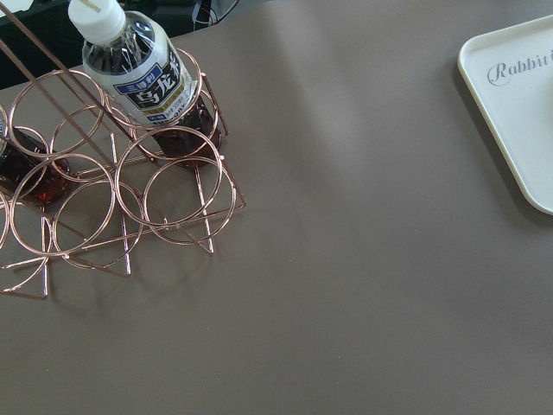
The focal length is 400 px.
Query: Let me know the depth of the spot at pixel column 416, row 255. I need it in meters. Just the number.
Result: 0.396
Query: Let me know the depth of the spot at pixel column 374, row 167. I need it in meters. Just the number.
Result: 0.427
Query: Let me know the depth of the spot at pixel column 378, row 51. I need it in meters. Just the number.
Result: 0.470
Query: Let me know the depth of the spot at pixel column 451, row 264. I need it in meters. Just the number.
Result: 0.391
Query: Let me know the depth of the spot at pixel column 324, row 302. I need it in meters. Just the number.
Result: 0.390
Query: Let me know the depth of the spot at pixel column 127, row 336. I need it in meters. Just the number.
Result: 0.394
